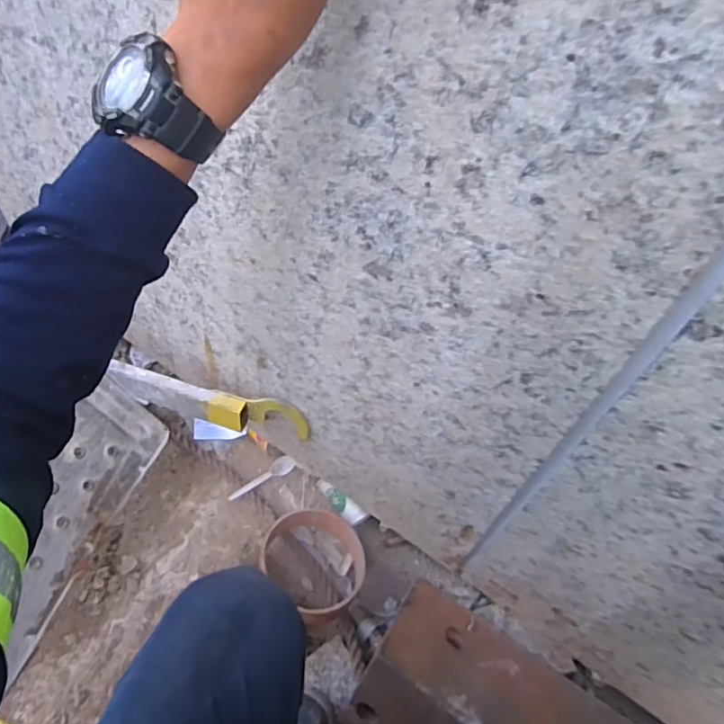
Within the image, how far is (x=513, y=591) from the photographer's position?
788 mm

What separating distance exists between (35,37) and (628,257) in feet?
2.060

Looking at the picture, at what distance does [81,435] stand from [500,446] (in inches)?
23.44

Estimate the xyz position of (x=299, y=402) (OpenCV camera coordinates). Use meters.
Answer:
(-0.094, 0.054, 0.767)

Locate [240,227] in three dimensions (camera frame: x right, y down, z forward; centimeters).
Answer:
(-13.6, -14.9, 57.3)

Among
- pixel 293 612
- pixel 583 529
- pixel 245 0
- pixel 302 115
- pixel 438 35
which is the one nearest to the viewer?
pixel 245 0

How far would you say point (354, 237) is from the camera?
491mm

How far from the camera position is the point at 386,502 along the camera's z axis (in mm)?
833

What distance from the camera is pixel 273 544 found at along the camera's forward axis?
932 millimetres

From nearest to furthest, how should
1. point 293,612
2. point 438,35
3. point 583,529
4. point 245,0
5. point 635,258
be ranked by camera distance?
point 245,0 < point 438,35 < point 635,258 < point 293,612 < point 583,529

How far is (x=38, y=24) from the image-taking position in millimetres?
522

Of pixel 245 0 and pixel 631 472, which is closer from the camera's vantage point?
pixel 245 0

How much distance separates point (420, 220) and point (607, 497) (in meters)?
0.309

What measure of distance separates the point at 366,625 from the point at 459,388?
0.497 m

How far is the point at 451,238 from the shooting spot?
0.437 metres

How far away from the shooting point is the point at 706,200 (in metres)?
0.330

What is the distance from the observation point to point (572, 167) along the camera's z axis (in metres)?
0.351

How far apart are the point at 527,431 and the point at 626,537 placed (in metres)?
0.140

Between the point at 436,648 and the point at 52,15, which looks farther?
the point at 436,648

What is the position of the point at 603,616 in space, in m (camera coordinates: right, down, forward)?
(0.261, 0.282, 0.690)

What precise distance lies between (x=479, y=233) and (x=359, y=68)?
14.7cm

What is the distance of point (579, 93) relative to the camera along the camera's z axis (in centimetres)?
32.0

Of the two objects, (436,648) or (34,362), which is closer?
(34,362)
